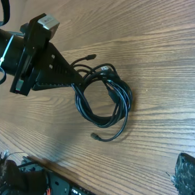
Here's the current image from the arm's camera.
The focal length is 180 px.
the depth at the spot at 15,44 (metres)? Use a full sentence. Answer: From the viewpoint of this photo, the spot at 15,44 is 0.227 metres away.
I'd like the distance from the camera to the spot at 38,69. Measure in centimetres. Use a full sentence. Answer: The distance between the lens and the spot at 38,69 is 23.8 centimetres.
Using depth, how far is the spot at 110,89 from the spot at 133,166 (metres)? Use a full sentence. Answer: The distance of the spot at 110,89 from the spot at 133,166 is about 0.155 metres.
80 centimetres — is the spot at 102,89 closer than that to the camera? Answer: yes
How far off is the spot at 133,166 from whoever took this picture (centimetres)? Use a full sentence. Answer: From the viewpoint of this photo, the spot at 133,166 is 34.2 centimetres away.
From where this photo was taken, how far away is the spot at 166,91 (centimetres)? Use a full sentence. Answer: Measured from the camera, the spot at 166,91 is 33.4 centimetres away.
